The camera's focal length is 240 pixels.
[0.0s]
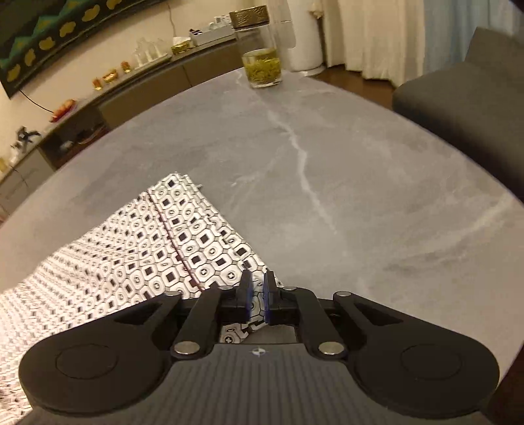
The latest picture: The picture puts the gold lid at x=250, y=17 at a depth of 11 inches.
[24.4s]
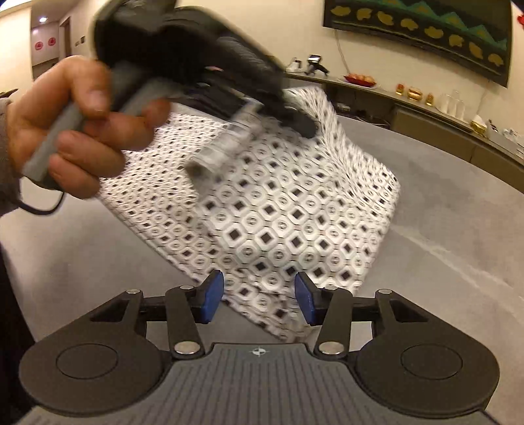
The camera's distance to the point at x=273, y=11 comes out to 57 inches.
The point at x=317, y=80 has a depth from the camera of 55 inches.
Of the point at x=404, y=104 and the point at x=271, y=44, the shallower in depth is the point at x=404, y=104.
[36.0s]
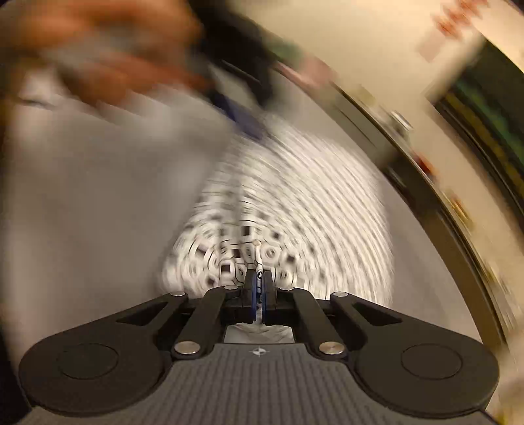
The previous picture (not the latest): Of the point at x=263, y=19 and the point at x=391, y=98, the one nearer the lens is the point at x=391, y=98.
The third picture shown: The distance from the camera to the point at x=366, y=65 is 63 inches.
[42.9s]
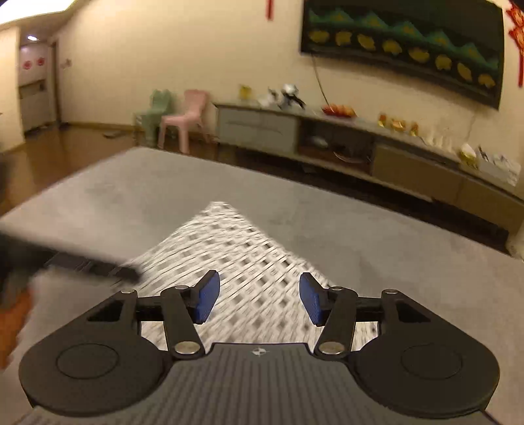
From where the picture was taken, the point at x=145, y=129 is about 82 inches away.
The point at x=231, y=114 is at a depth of 63 inches.
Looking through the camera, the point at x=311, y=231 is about 14 inches away.
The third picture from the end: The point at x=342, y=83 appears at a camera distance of 55 inches.
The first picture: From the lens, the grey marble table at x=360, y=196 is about 8 inches away.
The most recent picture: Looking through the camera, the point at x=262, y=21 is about 56 inches away.
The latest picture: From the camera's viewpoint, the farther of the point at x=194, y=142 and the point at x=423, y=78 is the point at x=194, y=142.
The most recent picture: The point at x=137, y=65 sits 82 inches from the camera.
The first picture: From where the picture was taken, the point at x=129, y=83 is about 45 inches away.
